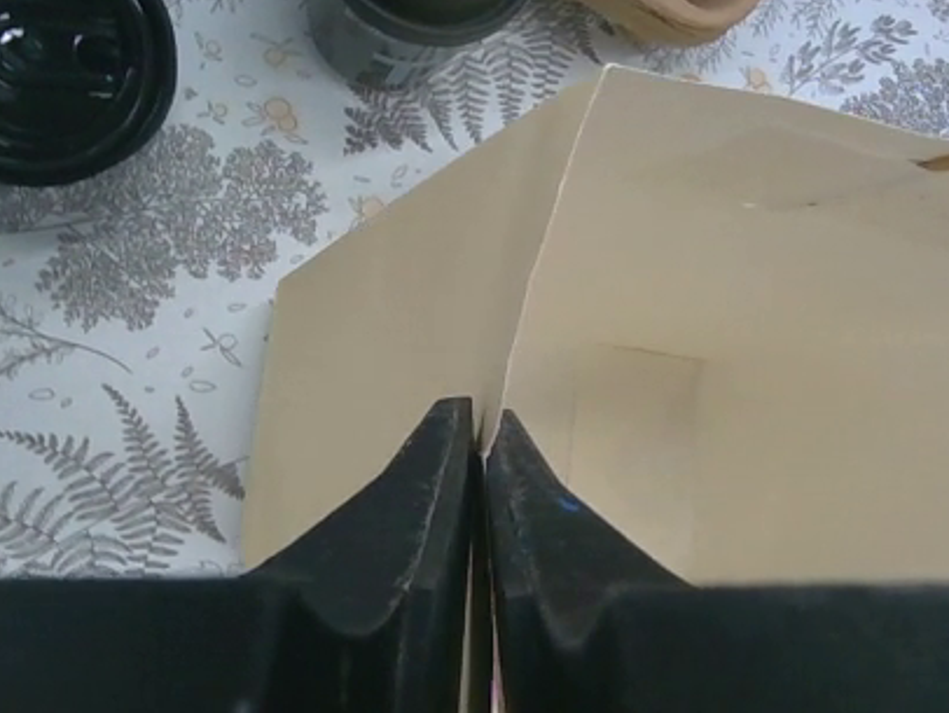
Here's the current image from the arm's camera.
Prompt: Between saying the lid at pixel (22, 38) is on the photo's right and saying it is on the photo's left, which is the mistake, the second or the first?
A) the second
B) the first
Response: B) the first

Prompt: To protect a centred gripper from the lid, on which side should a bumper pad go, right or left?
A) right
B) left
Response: B) left

